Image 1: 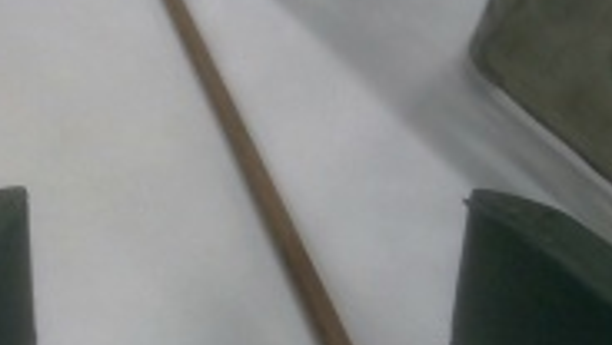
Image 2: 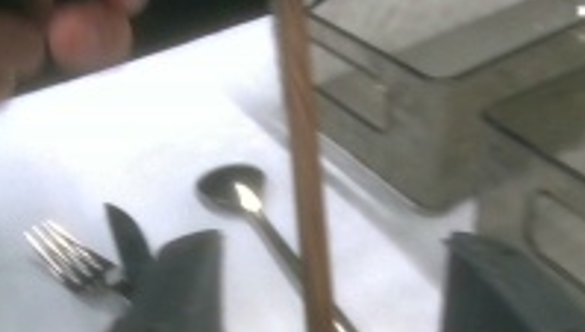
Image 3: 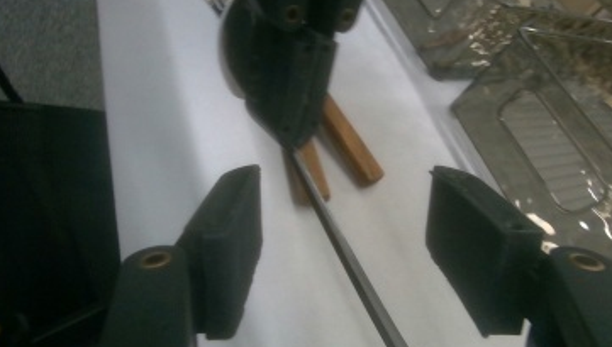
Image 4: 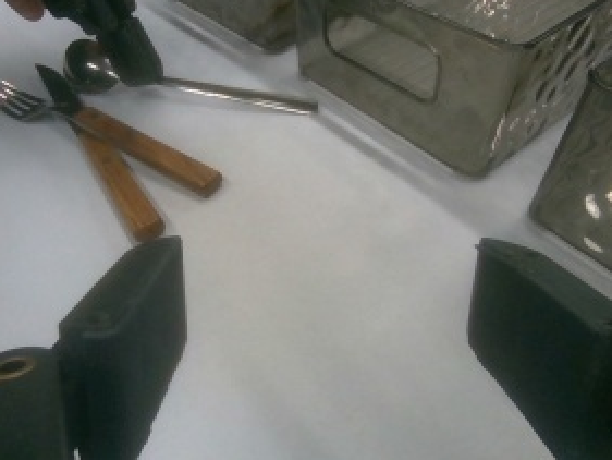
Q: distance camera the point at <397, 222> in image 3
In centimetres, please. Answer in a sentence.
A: The distance between the lens and the point at <397, 222> in image 3 is 21.6 cm.
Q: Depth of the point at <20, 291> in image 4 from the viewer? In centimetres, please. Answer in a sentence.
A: Relative to the camera, the point at <20, 291> in image 4 sits at a depth of 21.6 cm.
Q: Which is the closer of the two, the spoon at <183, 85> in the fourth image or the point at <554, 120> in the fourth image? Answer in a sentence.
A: Measured from the camera, the closer of the spoon at <183, 85> in the fourth image and the point at <554, 120> in the fourth image is the point at <554, 120> in the fourth image.
